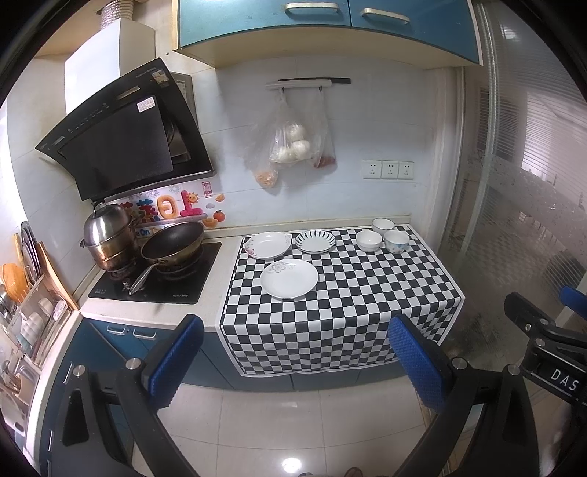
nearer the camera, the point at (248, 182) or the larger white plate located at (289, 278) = larger white plate located at (289, 278)
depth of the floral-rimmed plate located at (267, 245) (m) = 1.087
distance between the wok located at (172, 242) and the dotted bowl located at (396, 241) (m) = 1.056
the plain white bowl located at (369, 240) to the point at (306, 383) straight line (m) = 0.812
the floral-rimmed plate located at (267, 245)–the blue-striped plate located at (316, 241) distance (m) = 0.234
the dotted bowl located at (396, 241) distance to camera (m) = 0.944
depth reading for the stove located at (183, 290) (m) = 0.855
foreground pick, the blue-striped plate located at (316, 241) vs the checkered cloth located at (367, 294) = checkered cloth
